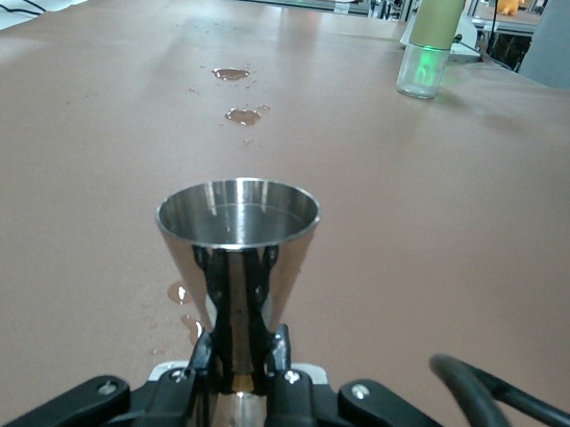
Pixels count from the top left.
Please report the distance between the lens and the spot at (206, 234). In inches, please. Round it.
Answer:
Looks like 5 in.
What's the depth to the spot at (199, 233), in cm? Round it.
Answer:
13 cm.
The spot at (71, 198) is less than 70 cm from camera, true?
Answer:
yes
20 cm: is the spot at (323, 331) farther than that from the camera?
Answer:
yes
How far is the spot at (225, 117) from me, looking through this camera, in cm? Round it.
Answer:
Close to 53 cm.
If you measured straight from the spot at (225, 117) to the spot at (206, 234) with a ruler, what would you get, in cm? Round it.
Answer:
Straight line: 42 cm.
